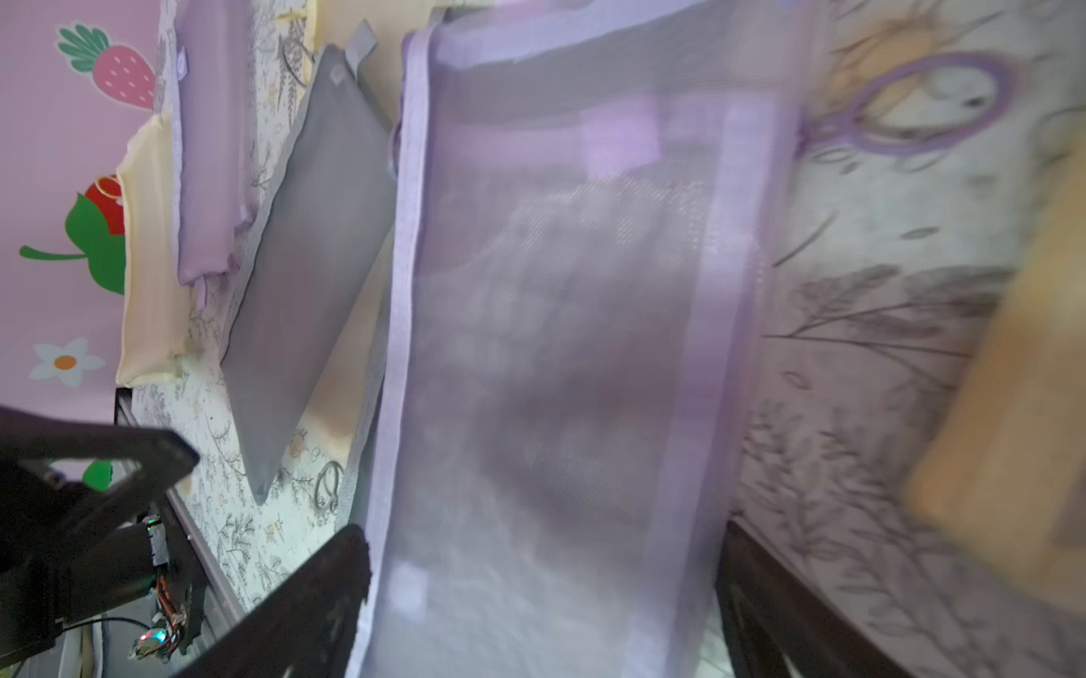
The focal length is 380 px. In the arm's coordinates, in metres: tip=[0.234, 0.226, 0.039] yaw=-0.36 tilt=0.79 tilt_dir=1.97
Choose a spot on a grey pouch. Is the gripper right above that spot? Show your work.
Grey pouch: at (322, 224)
Going straight down, the gripper lands at: (580, 520)
Offset right in the image: about -0.153 m
Offset up in the image: about 0.112 m
Image right, in the arm's axes = (cos(yaw), sin(yaw)) = (cos(-0.36), sin(-0.36)) = (0.936, -0.352)
Image up, in the arm's axes = (-sin(yaw), cos(yaw)) = (0.352, 0.936)
Move = offset right * image right + offset up * image up = -0.153 * (0.936, -0.352) + 0.112 * (0.352, 0.936) = (-0.104, 0.159) m
New position = tip + move = (0.234, 0.226) + (-0.104, 0.159) = (0.130, 0.385) m
Distance to move = sqrt((-0.104)^2 + 0.159^2) = 0.190 m
Lined up (within 0.02 m)? 0.190 >= 0.02, so no
